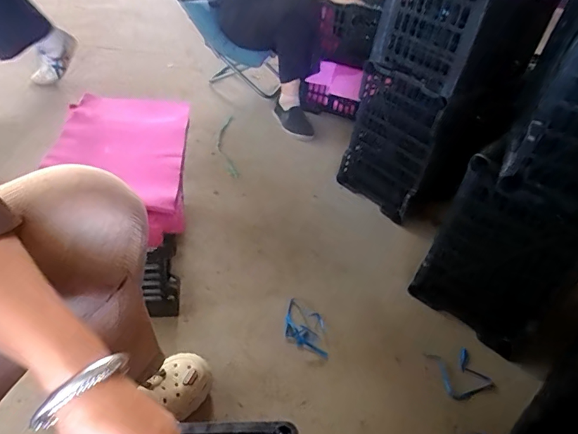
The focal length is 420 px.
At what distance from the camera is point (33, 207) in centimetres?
39.2

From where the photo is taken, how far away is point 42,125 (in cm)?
154.7

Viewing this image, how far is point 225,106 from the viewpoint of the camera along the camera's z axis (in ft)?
5.100

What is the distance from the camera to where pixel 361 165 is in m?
1.193

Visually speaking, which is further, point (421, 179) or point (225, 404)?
point (421, 179)

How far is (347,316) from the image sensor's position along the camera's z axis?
0.919m

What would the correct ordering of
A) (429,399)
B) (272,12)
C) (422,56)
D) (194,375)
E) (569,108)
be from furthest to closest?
(272,12) → (422,56) → (429,399) → (194,375) → (569,108)

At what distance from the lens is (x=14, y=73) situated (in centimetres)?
151.1

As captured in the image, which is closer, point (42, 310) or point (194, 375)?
point (42, 310)

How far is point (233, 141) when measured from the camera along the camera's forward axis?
54.02 inches

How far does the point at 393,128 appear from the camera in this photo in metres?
1.073

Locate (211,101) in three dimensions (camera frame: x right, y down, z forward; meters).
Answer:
(-0.289, -0.432, 1.593)

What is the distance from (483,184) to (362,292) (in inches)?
14.20

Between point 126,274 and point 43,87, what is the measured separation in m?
1.404

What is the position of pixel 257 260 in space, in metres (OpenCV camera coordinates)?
(-0.075, 0.104, 1.013)

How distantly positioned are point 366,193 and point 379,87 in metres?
0.294

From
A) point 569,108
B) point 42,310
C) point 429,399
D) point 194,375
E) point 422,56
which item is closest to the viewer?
point 42,310

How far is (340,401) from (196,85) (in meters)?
1.305

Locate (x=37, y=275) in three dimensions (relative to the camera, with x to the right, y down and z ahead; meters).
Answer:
(-0.203, 0.047, 0.343)

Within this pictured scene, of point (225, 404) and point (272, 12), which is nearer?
point (225, 404)

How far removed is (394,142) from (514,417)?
655 mm

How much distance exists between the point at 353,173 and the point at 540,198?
0.596 m

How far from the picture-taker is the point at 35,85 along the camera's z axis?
60.27 inches
